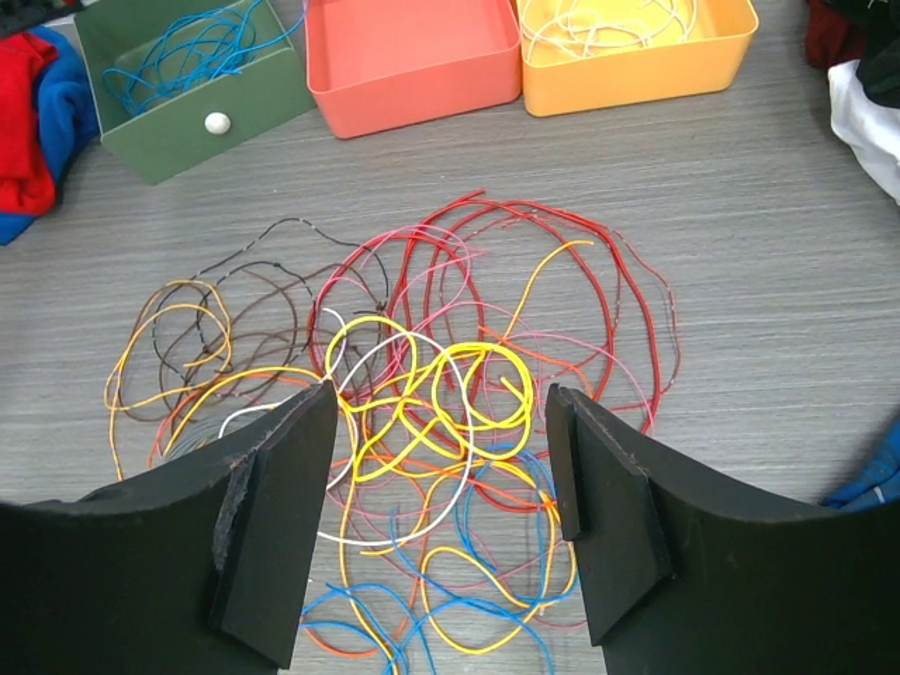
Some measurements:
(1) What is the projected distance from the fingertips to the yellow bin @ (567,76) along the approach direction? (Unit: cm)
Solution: 36.5cm
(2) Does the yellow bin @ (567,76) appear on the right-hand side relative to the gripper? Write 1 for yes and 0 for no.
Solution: 1
